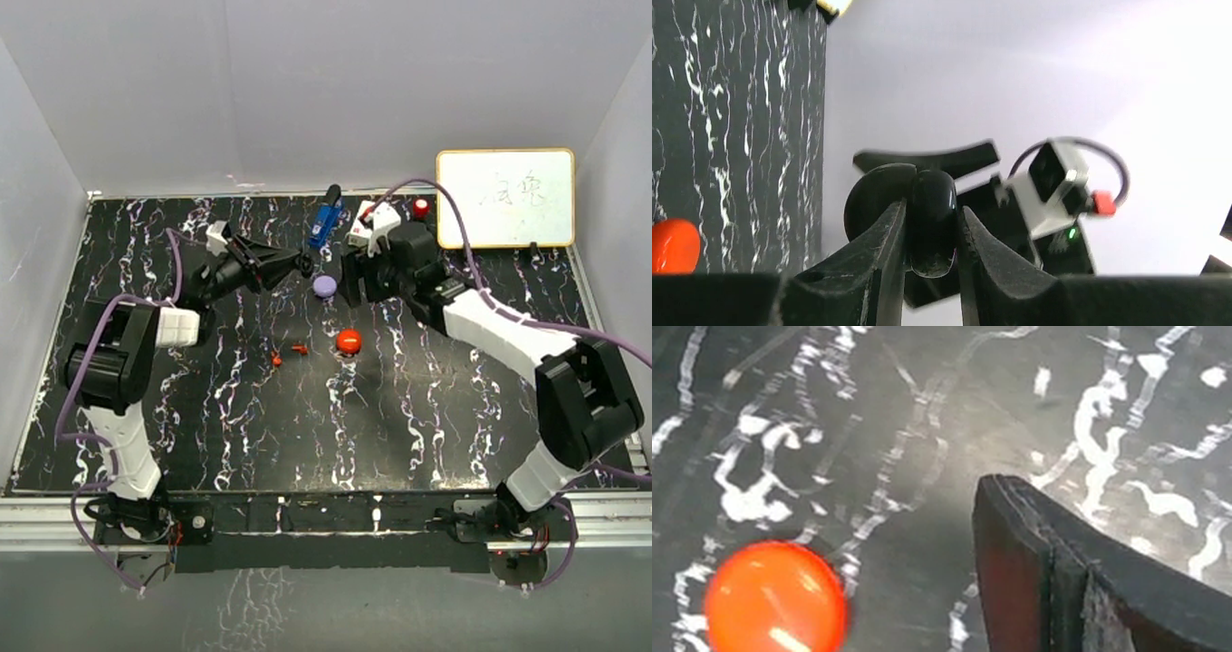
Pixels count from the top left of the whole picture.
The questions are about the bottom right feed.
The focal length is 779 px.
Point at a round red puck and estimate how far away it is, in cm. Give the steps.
Position in the image: (777, 611)
Edge pixels: (704, 614), (848, 614)
Apparent size = 848 − 704 = 144 px
True size ≈ 5.0 cm
Distance = focal length × true size ÷ apparent size = 779 × 5.0 ÷ 144 = 27.0 cm
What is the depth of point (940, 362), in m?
0.29
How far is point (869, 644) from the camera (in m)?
0.28
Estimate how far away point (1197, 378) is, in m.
0.27
